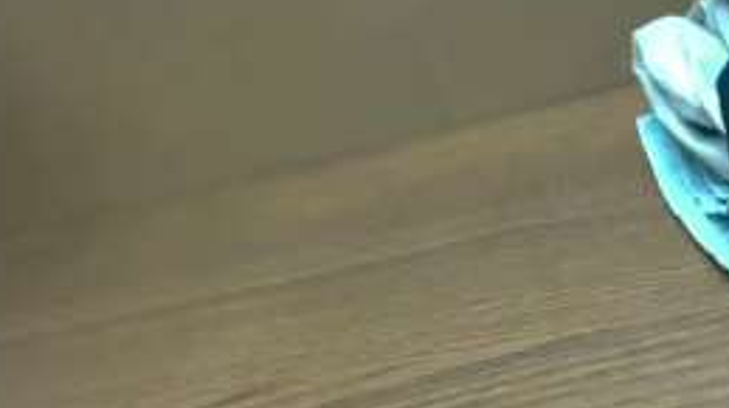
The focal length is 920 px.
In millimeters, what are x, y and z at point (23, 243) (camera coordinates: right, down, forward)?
(-267, 30, 750)

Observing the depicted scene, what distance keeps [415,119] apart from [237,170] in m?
0.144

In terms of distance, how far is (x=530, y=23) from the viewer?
1.934 feet

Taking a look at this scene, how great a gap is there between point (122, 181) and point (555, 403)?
17.65 inches

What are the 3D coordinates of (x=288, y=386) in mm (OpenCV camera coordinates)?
(-35, 87, 450)

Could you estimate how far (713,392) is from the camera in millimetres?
342

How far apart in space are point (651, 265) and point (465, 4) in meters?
0.240

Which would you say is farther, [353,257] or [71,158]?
[71,158]

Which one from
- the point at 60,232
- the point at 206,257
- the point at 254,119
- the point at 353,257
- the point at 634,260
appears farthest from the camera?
the point at 60,232

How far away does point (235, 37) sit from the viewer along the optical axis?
2.076ft

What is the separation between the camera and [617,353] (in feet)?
1.252

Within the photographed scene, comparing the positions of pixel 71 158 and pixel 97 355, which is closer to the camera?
pixel 97 355

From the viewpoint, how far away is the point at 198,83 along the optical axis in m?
0.659

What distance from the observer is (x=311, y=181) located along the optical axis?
2.152 ft

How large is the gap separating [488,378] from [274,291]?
0.570ft

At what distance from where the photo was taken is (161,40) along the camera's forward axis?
0.644 m

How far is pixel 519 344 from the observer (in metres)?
0.413

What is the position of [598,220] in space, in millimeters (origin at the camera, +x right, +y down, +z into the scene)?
(125, 9, 477)

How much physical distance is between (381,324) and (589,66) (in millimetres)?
248

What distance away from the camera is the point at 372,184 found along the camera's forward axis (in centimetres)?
61.5

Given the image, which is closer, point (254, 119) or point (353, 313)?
point (353, 313)

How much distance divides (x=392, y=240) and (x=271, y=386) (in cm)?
12.4

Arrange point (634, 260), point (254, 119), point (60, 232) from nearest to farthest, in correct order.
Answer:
point (634, 260), point (254, 119), point (60, 232)
